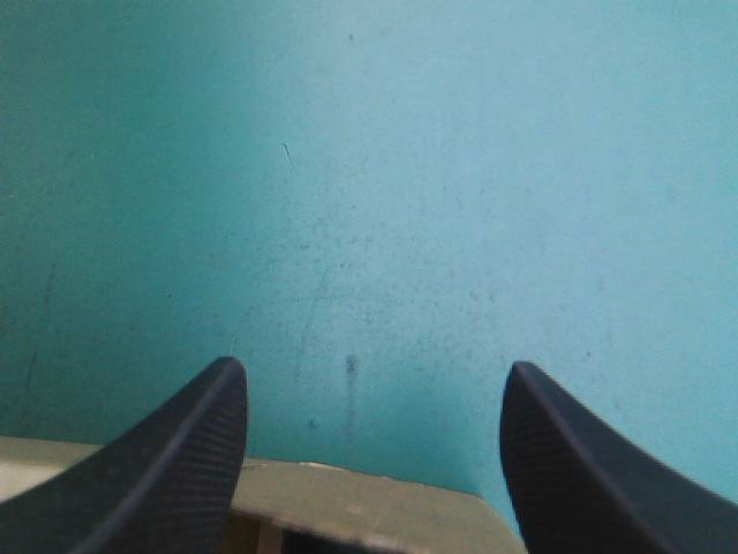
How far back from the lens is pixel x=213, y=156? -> 370 millimeters
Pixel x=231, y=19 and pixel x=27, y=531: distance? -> 388 millimeters
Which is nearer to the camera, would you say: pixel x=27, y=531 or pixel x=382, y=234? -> pixel x=27, y=531
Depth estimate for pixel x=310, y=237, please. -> 350 millimeters
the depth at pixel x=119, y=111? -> 384 millimeters
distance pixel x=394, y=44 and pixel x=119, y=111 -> 189 millimeters
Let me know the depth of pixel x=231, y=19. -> 395 millimeters
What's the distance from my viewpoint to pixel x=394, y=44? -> 379 millimeters
